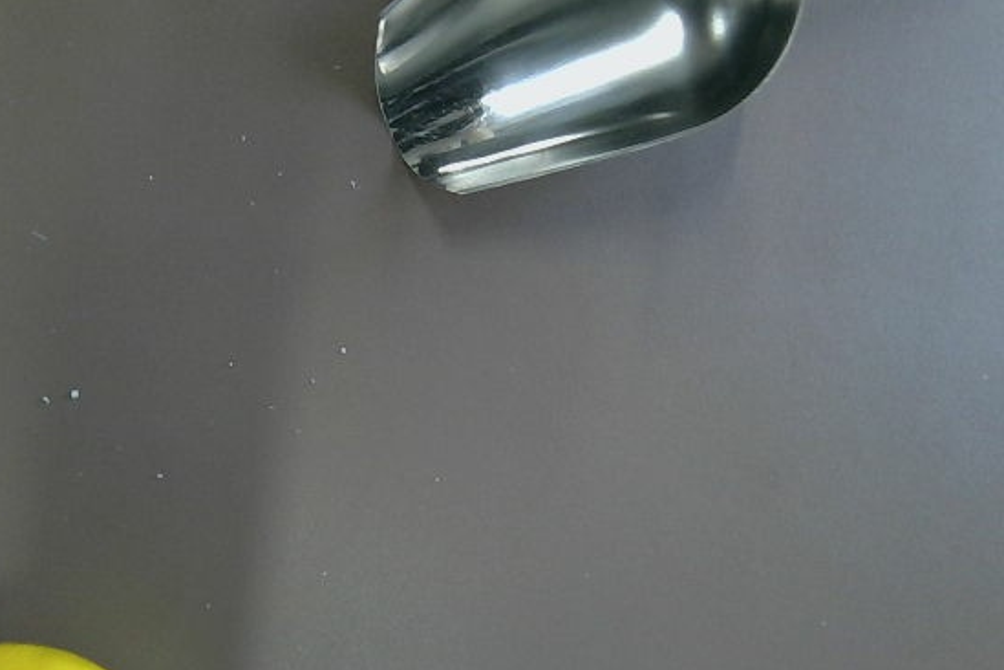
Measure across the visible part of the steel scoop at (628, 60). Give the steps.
True span ~ 13.9 cm
Endpoints: (375, 60), (779, 60)
Span in pixels = 779 - 375 = 404 px
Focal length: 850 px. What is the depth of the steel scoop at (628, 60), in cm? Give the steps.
Distance from the camera = focal length * true span / span in pixels = 850 * 13.9 / 404 = 29.2 cm
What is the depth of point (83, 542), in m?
0.326
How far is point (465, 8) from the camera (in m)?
0.294
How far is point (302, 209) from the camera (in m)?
0.321
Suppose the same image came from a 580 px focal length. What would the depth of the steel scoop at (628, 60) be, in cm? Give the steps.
Distance from the camera = focal length * true span / span in pixels = 580 * 13.9 / 404 = 20.0 cm
